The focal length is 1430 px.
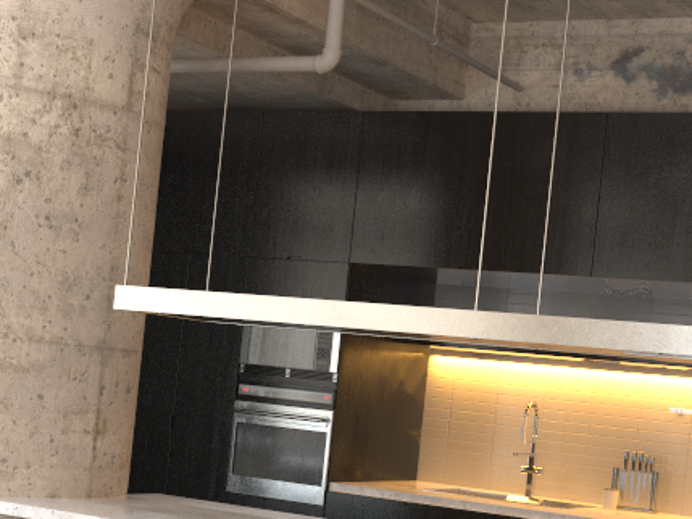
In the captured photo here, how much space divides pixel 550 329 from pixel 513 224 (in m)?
2.98

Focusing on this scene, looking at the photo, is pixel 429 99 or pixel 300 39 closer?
pixel 300 39

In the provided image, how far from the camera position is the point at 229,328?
8370 millimetres

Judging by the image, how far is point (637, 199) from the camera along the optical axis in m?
7.13

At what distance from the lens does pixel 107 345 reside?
231 inches

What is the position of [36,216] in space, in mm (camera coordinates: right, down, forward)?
(-1173, -155, 5687)

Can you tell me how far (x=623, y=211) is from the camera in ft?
23.5

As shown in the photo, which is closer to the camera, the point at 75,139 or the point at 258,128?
the point at 75,139

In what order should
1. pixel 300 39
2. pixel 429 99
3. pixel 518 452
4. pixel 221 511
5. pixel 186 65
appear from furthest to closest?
pixel 429 99 → pixel 518 452 → pixel 300 39 → pixel 186 65 → pixel 221 511

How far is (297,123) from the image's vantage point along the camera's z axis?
8297 mm

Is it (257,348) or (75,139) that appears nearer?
(75,139)

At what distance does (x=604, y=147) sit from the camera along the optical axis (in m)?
7.28

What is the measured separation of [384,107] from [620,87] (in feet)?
5.07

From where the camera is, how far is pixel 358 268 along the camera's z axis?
318 inches

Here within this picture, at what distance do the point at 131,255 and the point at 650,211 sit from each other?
2643mm

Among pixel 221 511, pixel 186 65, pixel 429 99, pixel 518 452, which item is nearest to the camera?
pixel 221 511

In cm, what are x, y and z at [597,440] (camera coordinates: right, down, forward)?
(145, 105, 815)

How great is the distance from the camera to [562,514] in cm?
716

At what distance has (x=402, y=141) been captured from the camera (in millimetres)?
7917

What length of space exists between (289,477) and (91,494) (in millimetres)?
2354

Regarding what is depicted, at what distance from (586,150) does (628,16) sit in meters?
1.41

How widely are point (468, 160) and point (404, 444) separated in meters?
1.90

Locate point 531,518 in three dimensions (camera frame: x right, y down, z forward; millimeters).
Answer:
(949, 1330, 7244)
